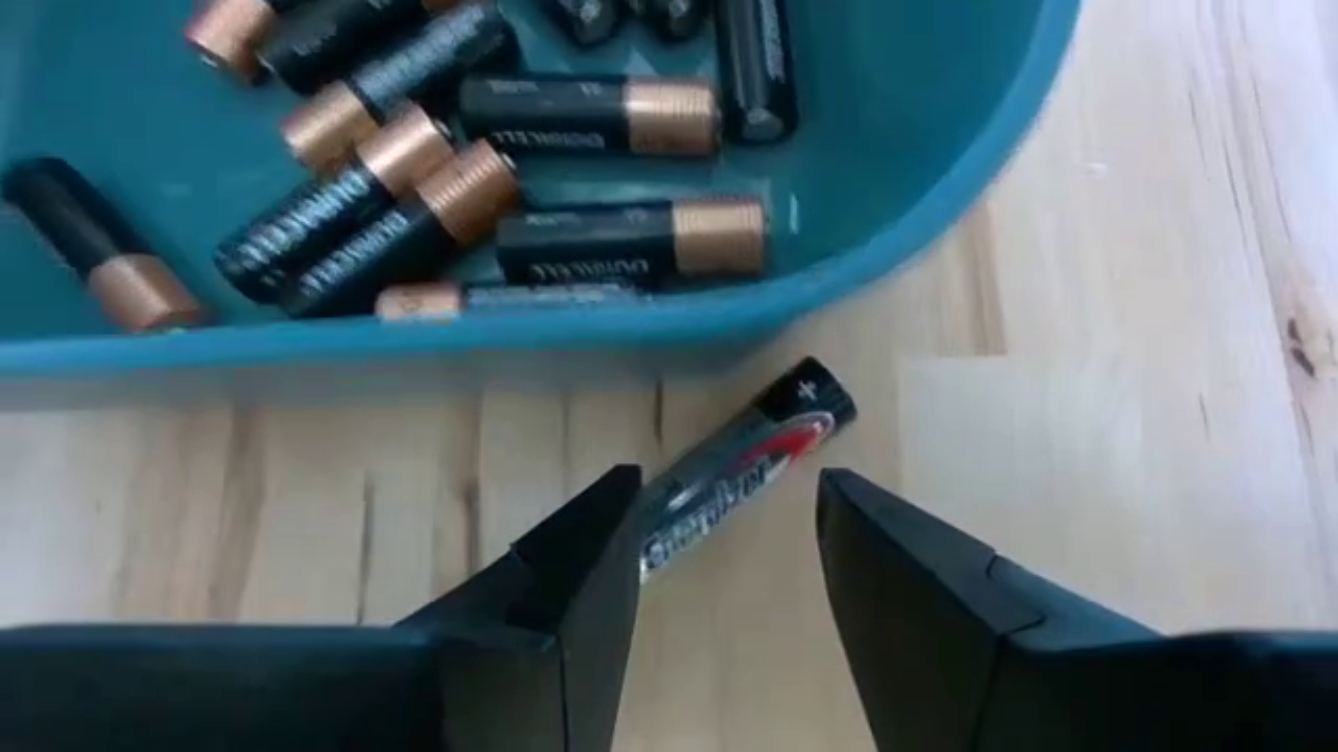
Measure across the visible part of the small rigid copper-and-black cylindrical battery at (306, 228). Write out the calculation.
True size ≈ 4.9 cm
Edges: (232, 284), (443, 126)
Size in pixels = √((443 - 232)² + (284 - 126)²) = 264 px
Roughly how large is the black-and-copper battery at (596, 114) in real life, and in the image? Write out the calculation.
True size ≈ 4.9 cm
Edges: (460, 110), (717, 118)
Size in pixels = √((717 - 460)² + (118 - 110)²) = 257 px
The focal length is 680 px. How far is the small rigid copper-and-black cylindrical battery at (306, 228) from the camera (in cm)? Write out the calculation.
Depth = focal length · true size / size in pixels = 680 · 4.9 / 264 = 12.6 cm
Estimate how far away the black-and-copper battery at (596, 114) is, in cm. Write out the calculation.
Depth = focal length · true size / size in pixels = 680 · 4.9 / 257 = 13.0 cm
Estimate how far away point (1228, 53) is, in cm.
13.4
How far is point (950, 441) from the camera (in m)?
0.123
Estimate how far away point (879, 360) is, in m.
0.127
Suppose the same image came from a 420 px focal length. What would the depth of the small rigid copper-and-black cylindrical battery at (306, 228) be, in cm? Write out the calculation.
Depth = focal length · true size / size in pixels = 420 · 4.9 / 264 = 7.8 cm
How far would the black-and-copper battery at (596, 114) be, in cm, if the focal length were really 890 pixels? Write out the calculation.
Depth = focal length · true size / size in pixels = 890 · 4.9 / 257 = 17.0 cm
